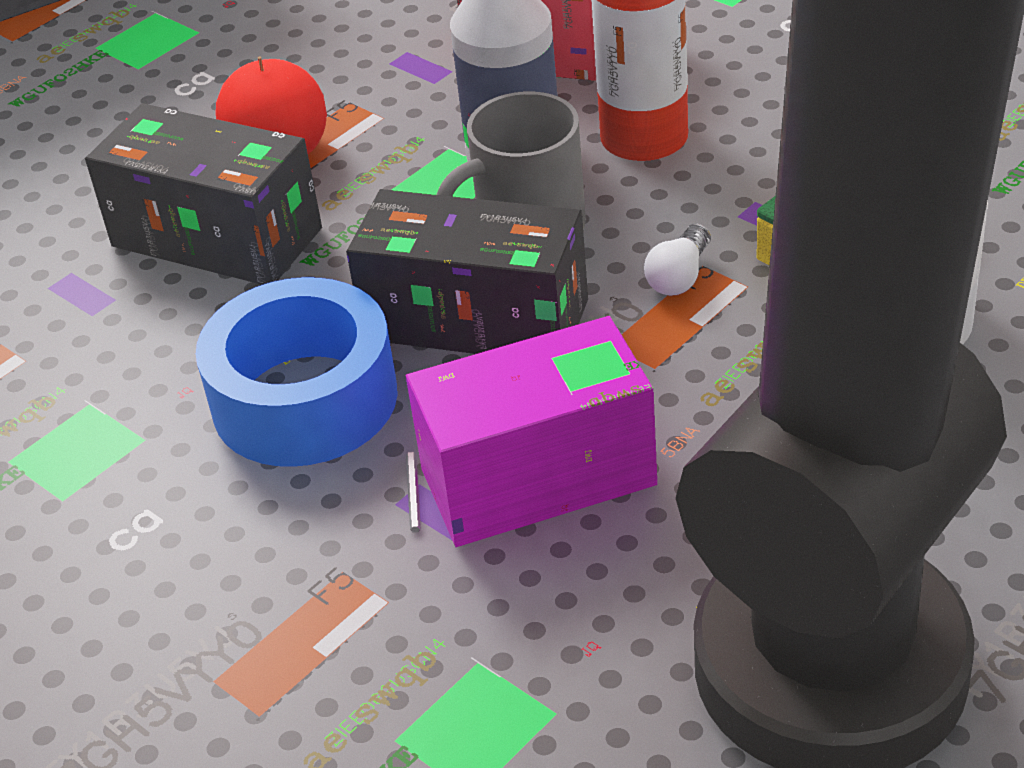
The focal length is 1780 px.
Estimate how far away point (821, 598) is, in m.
0.747
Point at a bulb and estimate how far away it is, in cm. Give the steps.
Pixel: (676, 261)
Endpoints: (669, 241), (693, 281)
Apparent size = sqrt((693 - 669)^2 + (281 - 241)^2) = 47 px
Real size ≈ 2.8 cm
Depth = focal length * real size / apparent size = 1780 * 2.8 / 47 = 106.0 cm
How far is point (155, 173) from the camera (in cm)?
110.4
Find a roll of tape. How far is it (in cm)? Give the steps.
Pixel: (308, 407)
Endpoints: (205, 392), (390, 352)
Apparent size = sqrt((390 - 205)^2 + (392 - 352)^2) = 189 px
Real size ≈ 10.6 cm
Depth = focal length * real size / apparent size = 1780 * 10.6 / 189 = 99.8 cm
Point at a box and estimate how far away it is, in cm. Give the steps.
Pixel: (206, 193)
Endpoints: (88, 169), (320, 219)
Apparent size = sqrt((320 - 88)^2 + (219 - 169)^2) = 237 px
Real size ≈ 15.0 cm
Depth = focal length * real size / apparent size = 1780 * 15.0 / 237 = 112.7 cm
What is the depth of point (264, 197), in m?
1.092
